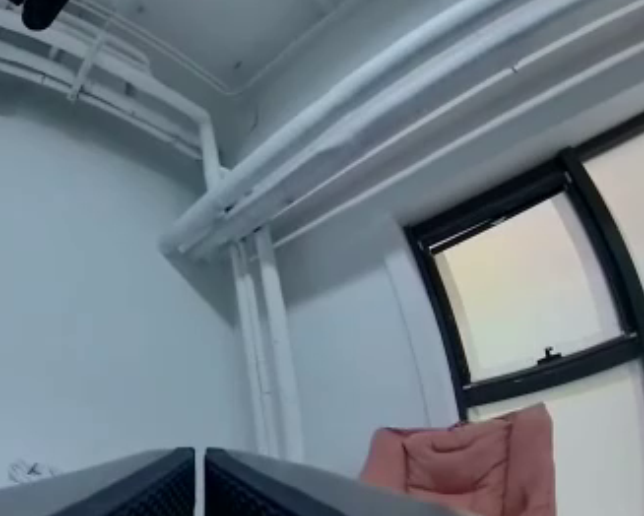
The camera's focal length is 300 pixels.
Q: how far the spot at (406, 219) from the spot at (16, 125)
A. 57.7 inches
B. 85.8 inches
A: B. 85.8 inches
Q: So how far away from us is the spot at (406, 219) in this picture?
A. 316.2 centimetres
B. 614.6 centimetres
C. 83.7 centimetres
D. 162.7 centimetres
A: D. 162.7 centimetres
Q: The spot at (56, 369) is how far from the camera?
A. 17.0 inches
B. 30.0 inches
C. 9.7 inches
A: B. 30.0 inches
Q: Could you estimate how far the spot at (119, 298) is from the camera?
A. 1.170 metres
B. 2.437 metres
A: A. 1.170 metres
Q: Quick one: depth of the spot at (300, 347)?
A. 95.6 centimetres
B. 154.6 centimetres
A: B. 154.6 centimetres
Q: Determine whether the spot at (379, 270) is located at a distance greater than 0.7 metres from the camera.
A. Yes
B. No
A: A. Yes
